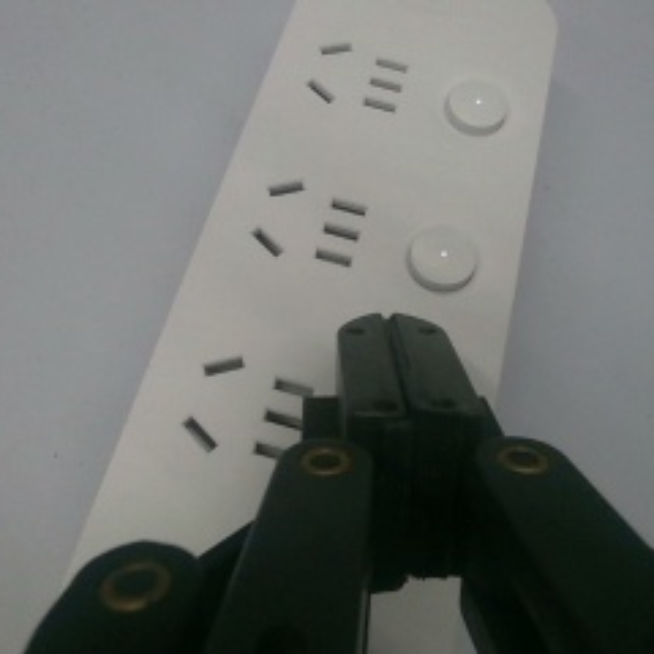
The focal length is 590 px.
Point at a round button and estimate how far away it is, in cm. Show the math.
Pixel: (442, 254)
Edges: (410, 258), (478, 258)
Size in the image = 478 − 410 = 68 px
Actual size ≈ 1.4 cm
Distance from the camera = focal length × actual size ÷ size in the image = 590 × 1.4 ÷ 68 = 12.1 cm
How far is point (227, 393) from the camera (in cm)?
11.1
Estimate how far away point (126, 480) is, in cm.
10.5
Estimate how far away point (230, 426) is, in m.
0.109
